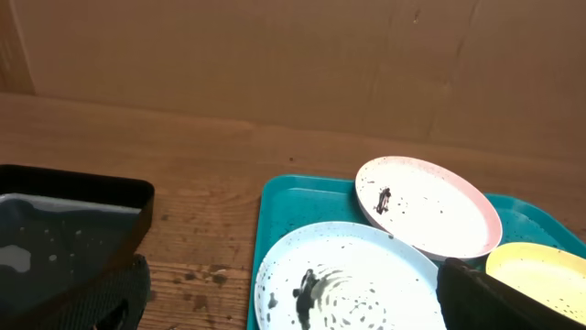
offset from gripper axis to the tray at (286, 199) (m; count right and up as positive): [-0.011, -0.142]
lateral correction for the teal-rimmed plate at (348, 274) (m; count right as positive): +0.055
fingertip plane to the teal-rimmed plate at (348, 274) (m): 0.151
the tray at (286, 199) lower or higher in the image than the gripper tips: higher
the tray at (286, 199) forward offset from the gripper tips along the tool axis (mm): 266
